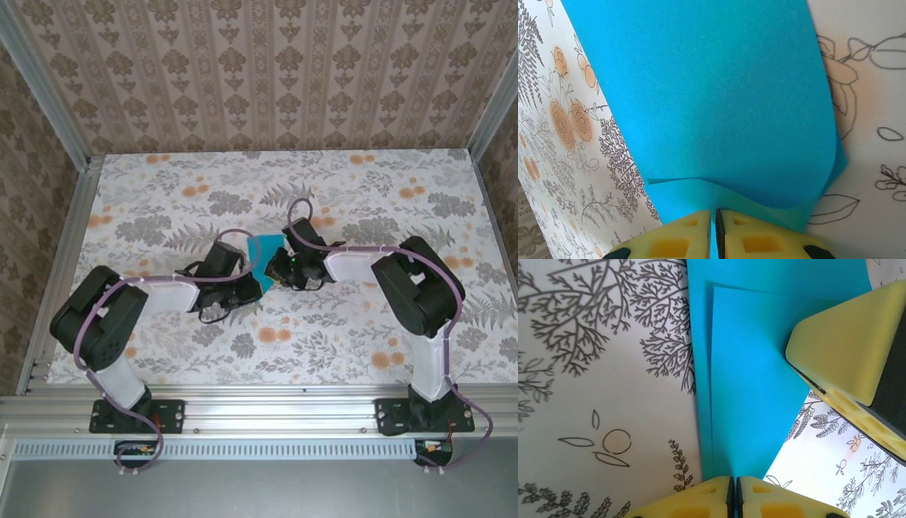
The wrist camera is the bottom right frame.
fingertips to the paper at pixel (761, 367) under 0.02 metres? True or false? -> False
